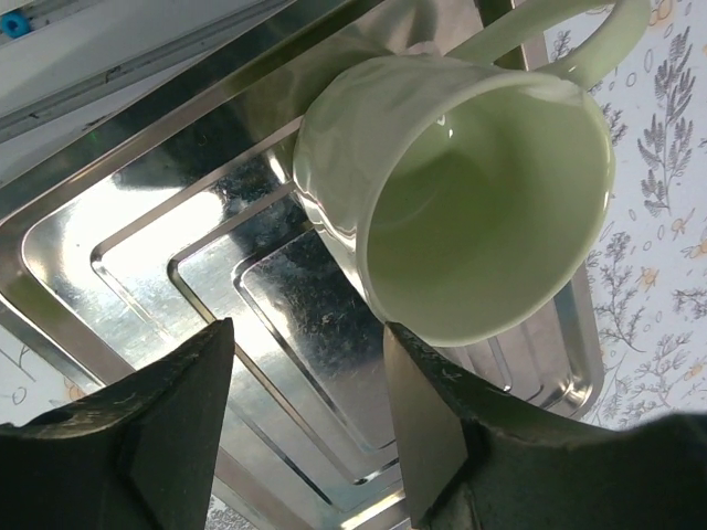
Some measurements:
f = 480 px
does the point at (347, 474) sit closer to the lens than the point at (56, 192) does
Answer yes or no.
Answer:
no
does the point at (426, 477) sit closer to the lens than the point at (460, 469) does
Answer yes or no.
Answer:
no
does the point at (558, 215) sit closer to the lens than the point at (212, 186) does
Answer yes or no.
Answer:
yes
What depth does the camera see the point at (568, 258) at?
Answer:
The depth is 16.8 cm.
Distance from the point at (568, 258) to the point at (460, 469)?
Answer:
Roughly 11.8 cm.
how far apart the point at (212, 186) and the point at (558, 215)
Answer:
Looks like 13.5 cm.
